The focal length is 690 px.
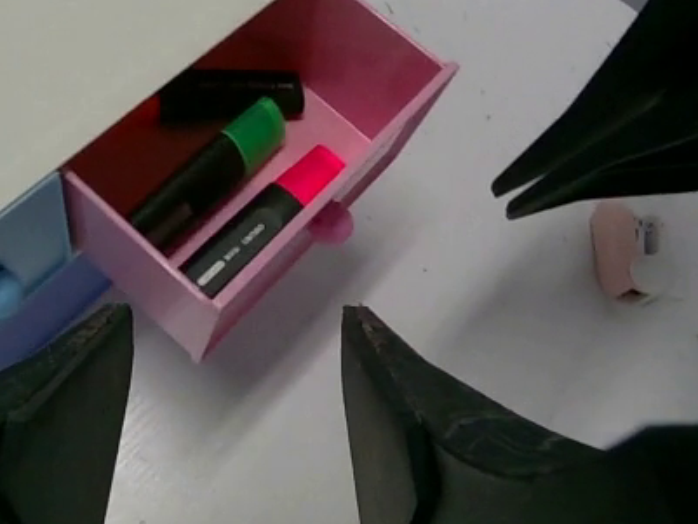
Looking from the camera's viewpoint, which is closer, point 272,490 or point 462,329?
point 272,490

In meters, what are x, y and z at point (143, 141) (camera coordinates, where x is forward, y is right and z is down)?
(0.309, -0.096, -0.056)

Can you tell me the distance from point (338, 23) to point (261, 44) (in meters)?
0.05

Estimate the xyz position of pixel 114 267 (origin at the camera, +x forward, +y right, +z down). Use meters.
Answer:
(0.264, -0.094, 0.002)

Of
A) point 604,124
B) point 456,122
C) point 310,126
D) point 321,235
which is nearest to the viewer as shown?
point 604,124

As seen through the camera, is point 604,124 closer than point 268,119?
Yes

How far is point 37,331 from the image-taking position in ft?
1.03

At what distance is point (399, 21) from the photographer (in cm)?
50.9

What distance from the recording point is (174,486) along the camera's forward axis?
0.34 meters

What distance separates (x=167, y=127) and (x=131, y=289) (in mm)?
88

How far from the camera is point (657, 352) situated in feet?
1.49

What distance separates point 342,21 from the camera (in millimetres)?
308

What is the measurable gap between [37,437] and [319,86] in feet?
0.94

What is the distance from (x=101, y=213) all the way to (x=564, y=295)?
0.32 meters

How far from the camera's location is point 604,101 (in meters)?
0.25

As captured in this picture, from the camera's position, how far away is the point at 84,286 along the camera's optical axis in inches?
12.82

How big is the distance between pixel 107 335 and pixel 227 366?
25.4 centimetres

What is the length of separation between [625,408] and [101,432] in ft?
1.25

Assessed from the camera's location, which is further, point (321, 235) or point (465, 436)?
point (321, 235)

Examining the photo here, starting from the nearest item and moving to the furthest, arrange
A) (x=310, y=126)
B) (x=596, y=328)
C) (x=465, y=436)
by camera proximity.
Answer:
(x=465, y=436), (x=310, y=126), (x=596, y=328)

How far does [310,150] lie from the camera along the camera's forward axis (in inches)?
12.63

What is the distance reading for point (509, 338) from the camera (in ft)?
1.41

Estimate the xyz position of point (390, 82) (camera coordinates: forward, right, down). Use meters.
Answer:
(0.315, 0.019, -0.082)
